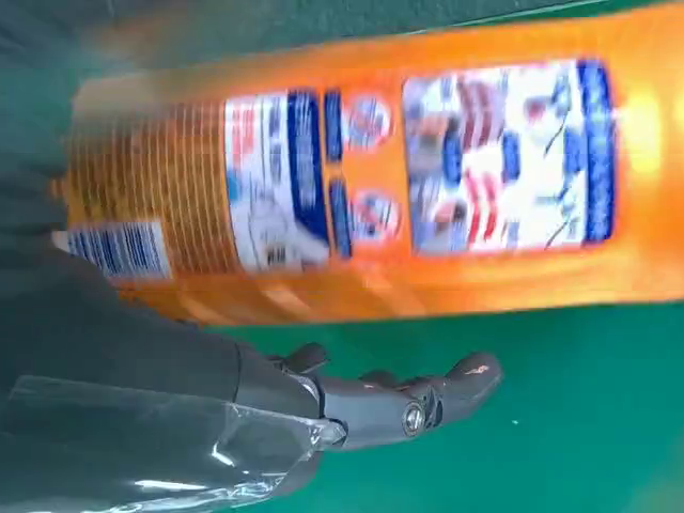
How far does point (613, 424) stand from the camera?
19.6 cm

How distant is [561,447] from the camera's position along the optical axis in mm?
206

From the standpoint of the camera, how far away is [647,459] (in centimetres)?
19.7

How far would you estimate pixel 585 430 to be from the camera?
20.1cm

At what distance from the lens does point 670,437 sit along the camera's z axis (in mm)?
192

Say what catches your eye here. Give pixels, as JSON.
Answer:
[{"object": "orange bottle", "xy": [465, 182]}]

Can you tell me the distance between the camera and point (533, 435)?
0.208 m
